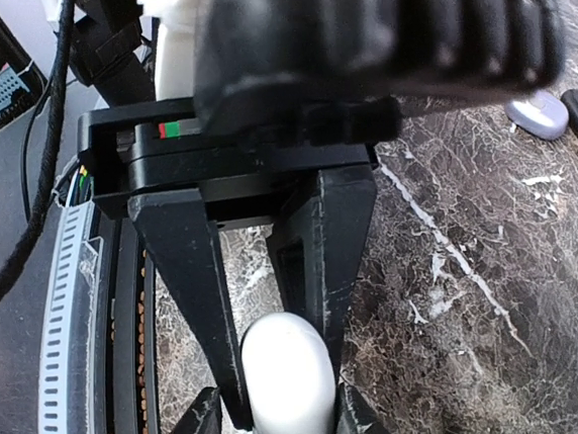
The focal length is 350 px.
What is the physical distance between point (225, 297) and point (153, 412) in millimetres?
171

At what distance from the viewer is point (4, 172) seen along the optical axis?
1.389 ft

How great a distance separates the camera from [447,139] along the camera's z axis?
264 millimetres

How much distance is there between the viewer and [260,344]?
89mm

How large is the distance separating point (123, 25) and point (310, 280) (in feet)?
0.536

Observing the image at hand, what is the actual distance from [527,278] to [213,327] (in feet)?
0.674

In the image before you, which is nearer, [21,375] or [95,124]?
[95,124]

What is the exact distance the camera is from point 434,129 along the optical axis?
0.895 feet

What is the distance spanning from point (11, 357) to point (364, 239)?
345mm

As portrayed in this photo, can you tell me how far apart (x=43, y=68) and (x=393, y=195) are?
64.5cm

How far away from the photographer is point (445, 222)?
0.227 m

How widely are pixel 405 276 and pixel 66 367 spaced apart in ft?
0.890

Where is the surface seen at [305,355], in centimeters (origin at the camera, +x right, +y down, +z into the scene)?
(0.5, 3.6, 8.6)

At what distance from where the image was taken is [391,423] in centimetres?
16.7

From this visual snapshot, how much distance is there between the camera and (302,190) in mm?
108

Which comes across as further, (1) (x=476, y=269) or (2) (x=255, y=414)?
(1) (x=476, y=269)

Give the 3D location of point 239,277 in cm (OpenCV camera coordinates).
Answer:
(-3.4, 4.3, 23.9)

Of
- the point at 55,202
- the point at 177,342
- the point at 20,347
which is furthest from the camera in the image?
the point at 55,202

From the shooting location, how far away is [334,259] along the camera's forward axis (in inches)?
3.87

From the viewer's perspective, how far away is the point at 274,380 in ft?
0.273

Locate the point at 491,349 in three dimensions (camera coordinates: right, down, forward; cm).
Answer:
(12.3, 7.8, 17.4)

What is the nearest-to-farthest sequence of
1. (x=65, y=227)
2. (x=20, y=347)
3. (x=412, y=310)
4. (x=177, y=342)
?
1. (x=412, y=310)
2. (x=177, y=342)
3. (x=20, y=347)
4. (x=65, y=227)

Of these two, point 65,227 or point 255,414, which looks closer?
point 255,414
